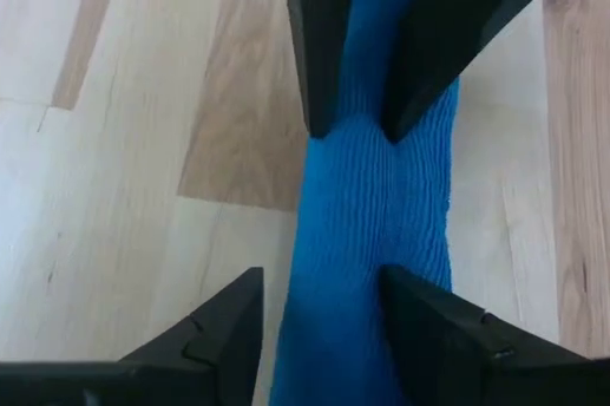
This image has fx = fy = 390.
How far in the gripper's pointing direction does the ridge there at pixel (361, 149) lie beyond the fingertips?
Something like 2.8 cm.
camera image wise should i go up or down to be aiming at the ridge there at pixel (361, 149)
Up in the wrist-cam view.
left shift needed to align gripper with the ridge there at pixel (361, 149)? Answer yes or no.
No
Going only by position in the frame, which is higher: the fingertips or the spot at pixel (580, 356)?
The fingertips are higher in the frame.
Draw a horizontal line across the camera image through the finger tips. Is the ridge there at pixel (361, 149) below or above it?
In the camera image, the ridge there at pixel (361, 149) is above the finger tips.
